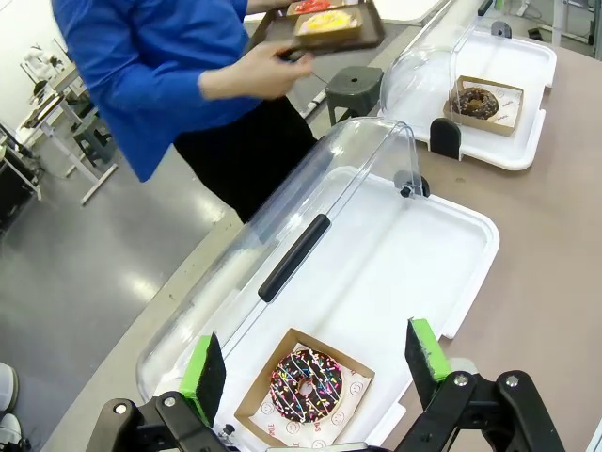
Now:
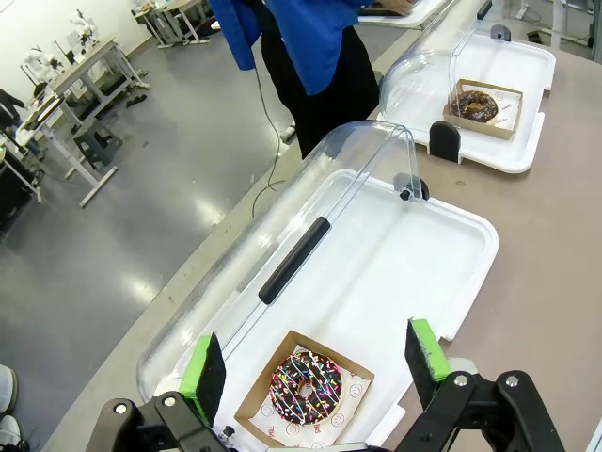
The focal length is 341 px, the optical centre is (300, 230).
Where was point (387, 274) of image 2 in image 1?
[387, 271]
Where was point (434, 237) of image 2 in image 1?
[434, 234]
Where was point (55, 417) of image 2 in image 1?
[56, 415]
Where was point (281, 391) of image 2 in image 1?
[281, 389]
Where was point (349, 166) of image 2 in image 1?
[349, 163]
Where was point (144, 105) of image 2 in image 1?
hidden
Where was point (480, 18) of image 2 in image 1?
[480, 14]
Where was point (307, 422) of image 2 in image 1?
[307, 420]
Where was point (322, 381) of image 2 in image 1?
[322, 379]
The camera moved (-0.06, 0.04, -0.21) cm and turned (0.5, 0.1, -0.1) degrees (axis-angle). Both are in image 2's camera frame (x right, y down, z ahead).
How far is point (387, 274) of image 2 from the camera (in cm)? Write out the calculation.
Match in image 1: (387, 271)
Lens distortion: small
Without the rotation = (387, 271) rotated by (-0.5, -0.1, 0.1) degrees = (386, 274)
Shift in x = 386 - 387 = -1 px, too small to triangulate
Depth by eye ~ 46.7 cm
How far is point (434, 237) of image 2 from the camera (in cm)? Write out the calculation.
Match in image 1: (434, 234)
Lens distortion: too large to triangulate
Depth by eye ~ 47.2 cm
